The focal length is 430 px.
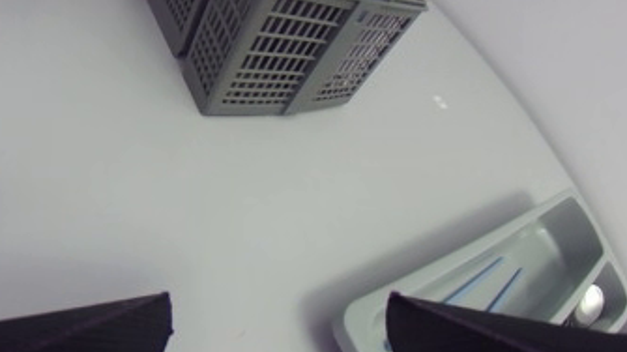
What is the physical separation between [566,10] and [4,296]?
777 millimetres

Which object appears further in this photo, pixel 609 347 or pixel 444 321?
pixel 444 321

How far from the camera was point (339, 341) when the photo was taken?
208 mm

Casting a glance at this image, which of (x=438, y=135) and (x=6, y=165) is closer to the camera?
(x=6, y=165)

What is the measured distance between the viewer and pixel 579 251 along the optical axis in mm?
406

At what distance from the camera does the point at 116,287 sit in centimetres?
19.2

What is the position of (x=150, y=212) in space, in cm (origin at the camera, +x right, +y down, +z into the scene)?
(-9.1, 2.0, 22.7)

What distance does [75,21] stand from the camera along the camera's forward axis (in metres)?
0.282

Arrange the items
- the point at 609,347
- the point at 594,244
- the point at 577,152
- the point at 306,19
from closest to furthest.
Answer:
the point at 609,347 → the point at 306,19 → the point at 594,244 → the point at 577,152

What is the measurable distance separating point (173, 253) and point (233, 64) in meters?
0.120

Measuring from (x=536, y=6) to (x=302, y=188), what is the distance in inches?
23.00

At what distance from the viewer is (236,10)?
243 mm

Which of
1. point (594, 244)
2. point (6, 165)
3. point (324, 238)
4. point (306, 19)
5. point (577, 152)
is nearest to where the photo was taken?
point (6, 165)

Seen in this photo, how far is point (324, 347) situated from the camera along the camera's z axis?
0.231 metres

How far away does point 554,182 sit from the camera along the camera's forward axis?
55.0 centimetres

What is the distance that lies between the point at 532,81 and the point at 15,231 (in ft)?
2.398

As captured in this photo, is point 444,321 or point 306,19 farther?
point 306,19

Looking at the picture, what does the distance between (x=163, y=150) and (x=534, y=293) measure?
1.155ft

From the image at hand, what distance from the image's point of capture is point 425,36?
602 mm

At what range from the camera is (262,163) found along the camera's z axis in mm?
291

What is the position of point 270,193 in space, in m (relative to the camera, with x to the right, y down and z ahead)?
(-0.028, 0.012, 0.279)

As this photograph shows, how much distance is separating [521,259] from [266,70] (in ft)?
1.001

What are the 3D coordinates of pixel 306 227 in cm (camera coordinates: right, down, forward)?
(-0.5, 3.4, 27.7)
